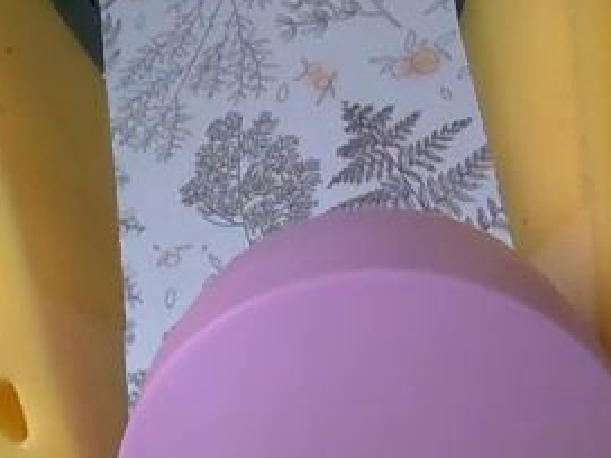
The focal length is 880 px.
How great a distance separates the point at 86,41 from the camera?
0.105 metres

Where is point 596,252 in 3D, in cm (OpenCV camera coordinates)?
(2.4, 0.2, 7.1)

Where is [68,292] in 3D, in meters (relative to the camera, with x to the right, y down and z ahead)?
(-0.020, 0.006, 0.077)

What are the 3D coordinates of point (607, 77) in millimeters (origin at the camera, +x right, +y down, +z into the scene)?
(24, -12, 69)

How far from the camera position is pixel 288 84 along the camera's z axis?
0.379 meters

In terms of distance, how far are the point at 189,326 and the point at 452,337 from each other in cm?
1.9

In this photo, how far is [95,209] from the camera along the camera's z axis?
91mm

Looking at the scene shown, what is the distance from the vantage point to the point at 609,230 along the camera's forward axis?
0.071 m

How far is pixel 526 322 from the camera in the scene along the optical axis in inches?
2.32

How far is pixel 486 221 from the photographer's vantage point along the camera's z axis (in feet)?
1.048

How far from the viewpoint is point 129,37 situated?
42.2 centimetres

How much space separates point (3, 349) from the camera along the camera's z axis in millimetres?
72

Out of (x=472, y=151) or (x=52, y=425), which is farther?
(x=472, y=151)

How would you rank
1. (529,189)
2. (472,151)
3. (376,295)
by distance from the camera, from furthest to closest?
(472,151) > (529,189) > (376,295)

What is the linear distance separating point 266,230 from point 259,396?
287mm

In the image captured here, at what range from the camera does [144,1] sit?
1.410 feet

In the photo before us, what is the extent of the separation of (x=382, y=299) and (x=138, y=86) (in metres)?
0.360

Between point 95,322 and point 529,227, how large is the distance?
0.134 feet

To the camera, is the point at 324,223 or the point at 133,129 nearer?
the point at 324,223

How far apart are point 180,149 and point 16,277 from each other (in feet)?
1.023

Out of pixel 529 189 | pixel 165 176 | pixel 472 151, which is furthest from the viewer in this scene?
pixel 165 176

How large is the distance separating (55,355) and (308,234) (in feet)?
0.076

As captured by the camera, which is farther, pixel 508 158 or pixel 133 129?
pixel 133 129
